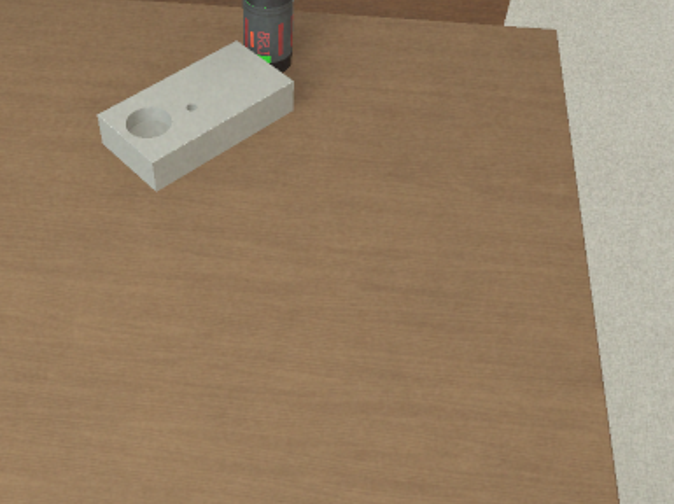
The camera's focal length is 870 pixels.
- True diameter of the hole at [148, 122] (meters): 0.039
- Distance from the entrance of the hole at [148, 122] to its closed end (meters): 0.015
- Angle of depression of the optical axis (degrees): 49
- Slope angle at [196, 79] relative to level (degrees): 0
